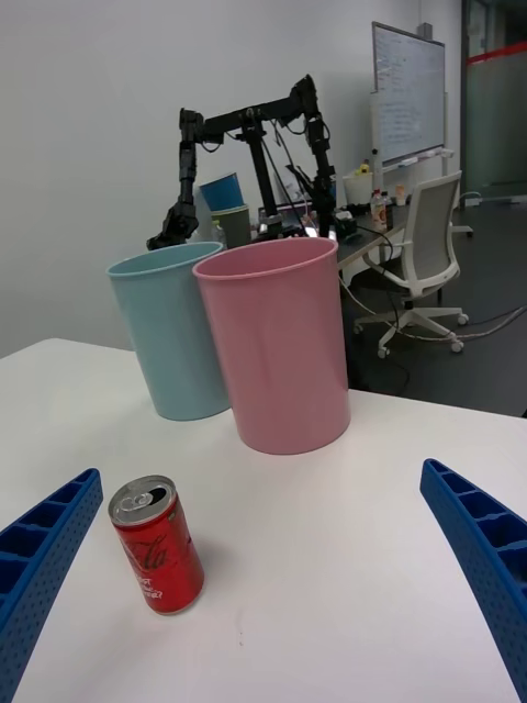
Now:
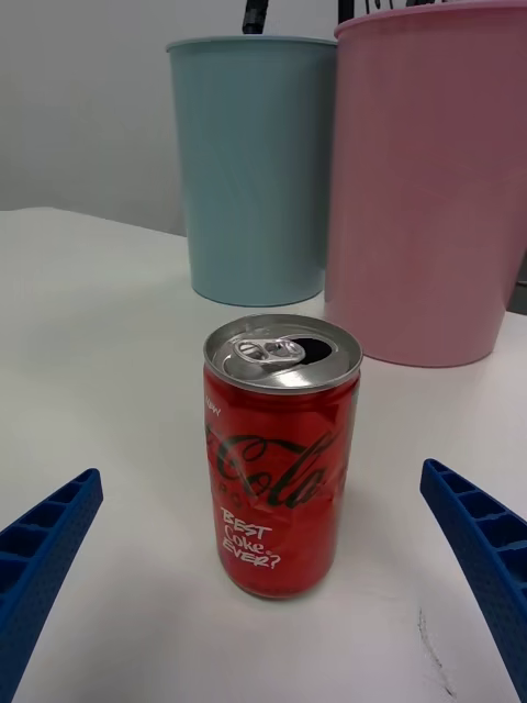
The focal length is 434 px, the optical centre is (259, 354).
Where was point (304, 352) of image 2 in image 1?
[152, 498]
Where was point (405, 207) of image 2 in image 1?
[247, 368]
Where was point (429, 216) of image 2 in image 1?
[261, 372]
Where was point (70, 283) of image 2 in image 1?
[71, 418]
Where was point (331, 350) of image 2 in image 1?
[163, 496]
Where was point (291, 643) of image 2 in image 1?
[174, 633]
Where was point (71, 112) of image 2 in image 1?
[63, 240]
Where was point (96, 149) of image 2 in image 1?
[88, 264]
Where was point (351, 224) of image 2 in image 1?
[227, 375]
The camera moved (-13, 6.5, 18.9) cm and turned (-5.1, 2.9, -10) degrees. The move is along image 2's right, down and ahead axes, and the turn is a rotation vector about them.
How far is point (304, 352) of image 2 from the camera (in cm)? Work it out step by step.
Match in image 1: (152, 498)
Lens distortion: small
Corrected for the turn = (152, 498) rotated by (5.1, -2.9, 10) degrees = (111, 436)
Parallax in x = 111 - 304 = -193 px
Pixels from centre = 111 - 259 = -148 px
Depth = (focal length × move right - pixels from centre × move ahead) / parallax = (434 × (-13) - (-148) × 18.9) / (-193) = (-5642 - (-2797.2)) / (-193) = -2844.8 / (-193) = 14.7 cm
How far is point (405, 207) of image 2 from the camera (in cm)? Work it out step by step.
Match in image 1: (247, 368)
Lens distortion: small
Corrected for the turn = (247, 368) rotated by (5.1, -2.9, 10) degrees = (226, 325)
Parallax in x = 226 - 405 = -179 px
Pixels from centre = 226 - 259 = -33 px
Depth = (focal length × move right - pixels from centre × move ahead) / parallax = (434 × (-13) - (-33) × 18.9) / (-179) = (-5642 - (-623.7)) / (-179) = -5018.3 / (-179) = 28.0 cm
